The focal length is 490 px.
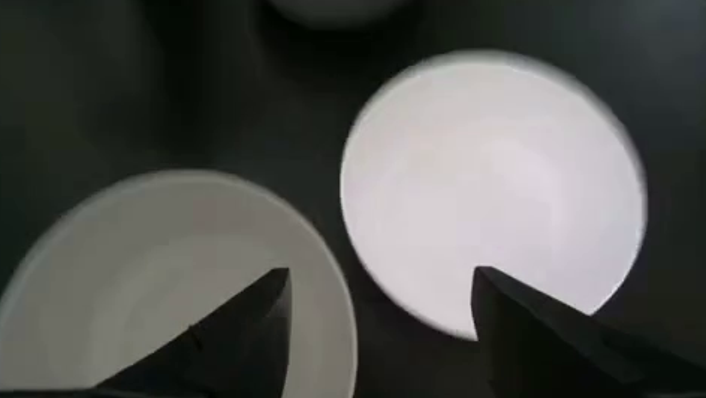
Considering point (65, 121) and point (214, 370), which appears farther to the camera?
point (65, 121)

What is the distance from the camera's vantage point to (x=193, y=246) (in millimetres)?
268

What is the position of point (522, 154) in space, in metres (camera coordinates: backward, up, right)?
(-0.311, 0.028, 0.108)

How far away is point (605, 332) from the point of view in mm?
72

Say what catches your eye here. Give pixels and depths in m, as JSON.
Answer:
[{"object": "single white bowl", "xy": [494, 190], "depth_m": 0.311}]

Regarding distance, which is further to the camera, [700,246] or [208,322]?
[700,246]

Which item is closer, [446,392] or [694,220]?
[446,392]

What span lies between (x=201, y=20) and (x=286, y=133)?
117mm

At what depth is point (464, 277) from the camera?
272 mm

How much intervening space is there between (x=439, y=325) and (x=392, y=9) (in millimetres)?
222

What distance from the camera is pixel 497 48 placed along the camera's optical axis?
352 mm

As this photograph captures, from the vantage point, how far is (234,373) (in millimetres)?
64

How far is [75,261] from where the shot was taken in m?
0.230

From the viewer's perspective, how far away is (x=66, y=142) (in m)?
0.329

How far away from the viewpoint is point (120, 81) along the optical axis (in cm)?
34.5

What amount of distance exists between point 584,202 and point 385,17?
0.184 meters

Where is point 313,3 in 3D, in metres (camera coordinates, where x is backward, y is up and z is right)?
(-0.323, 0.130, -0.027)

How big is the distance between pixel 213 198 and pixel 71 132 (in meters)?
0.156
